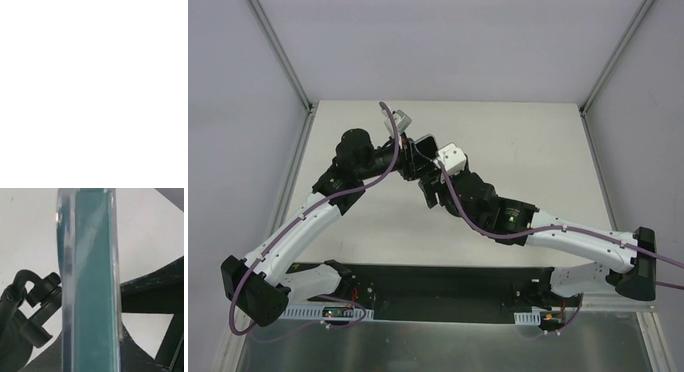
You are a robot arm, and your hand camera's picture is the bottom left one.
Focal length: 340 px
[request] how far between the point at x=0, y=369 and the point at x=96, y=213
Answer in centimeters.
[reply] Best guess: 37.3 cm.
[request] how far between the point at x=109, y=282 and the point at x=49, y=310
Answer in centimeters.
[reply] Best guess: 18.6 cm.
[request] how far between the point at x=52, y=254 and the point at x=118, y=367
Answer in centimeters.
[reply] Best guess: 48.4 cm.
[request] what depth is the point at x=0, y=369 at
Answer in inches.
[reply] 16.4 in, roughly.
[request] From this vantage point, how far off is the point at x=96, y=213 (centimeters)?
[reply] I'd say 8.6 cm.
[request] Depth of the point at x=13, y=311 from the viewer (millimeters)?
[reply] 346 mm, roughly.
